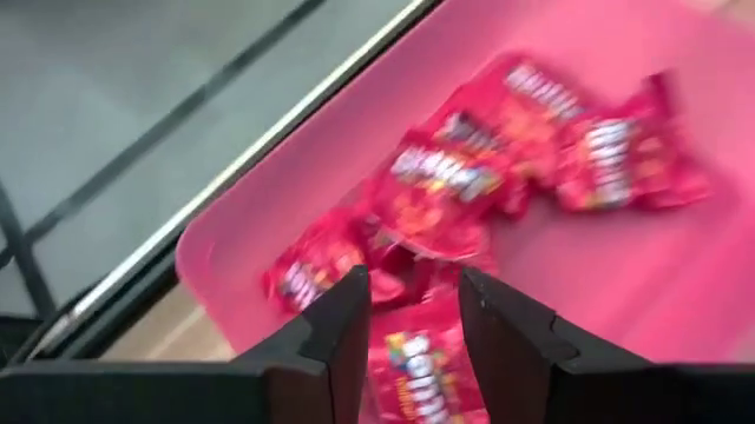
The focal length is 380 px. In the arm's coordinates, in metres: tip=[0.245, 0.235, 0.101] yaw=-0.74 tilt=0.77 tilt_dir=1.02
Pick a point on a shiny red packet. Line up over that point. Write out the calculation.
Shiny red packet: pixel (420, 375)
Going straight down, the gripper lands at: (434, 320)
Offset right in the image ≈ -0.007 m
Offset up in the image ≈ -0.024 m
Image right, in the arm's axes = (cos(yaw), sin(yaw)) = (cos(-0.74), sin(-0.74)) = (0.738, -0.674)
Image up, in the arm's axes = (-sin(yaw), cos(yaw)) = (0.674, 0.738)
Move = offset right × image right + offset up × image up = -0.007 × (0.738, -0.674) + (-0.024) × (0.674, 0.738) = (-0.021, -0.013) m
Target = tip + move = (0.245, 0.235) + (-0.021, -0.013) = (0.224, 0.222) m
Length of the move = √((-0.021)² + (-0.013)²) = 0.025 m
Lined up already (within 0.02 m)? 0.025 ≥ 0.02, so no
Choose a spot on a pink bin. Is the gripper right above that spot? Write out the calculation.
Pink bin: pixel (643, 276)
Going straight down, the gripper lands at: (434, 320)
Offset right in the image ≈ 0.109 m
Offset up in the image ≈ 0.022 m
Image right, in the arm's axes = (cos(yaw), sin(yaw)) = (cos(-0.74), sin(-0.74)) = (0.738, -0.674)
Image up, in the arm's axes = (-sin(yaw), cos(yaw)) = (0.674, 0.738)
Move = offset right × image right + offset up × image up = 0.109 × (0.738, -0.674) + 0.022 × (0.674, 0.738) = (0.095, -0.057) m
Target = tip + move = (0.245, 0.235) + (0.095, -0.057) = (0.340, 0.178) m
Length of the move = √(0.095² + (-0.057)²) = 0.111 m
Lined up (within 0.02 m)? 0.111 ≥ 0.02, so no
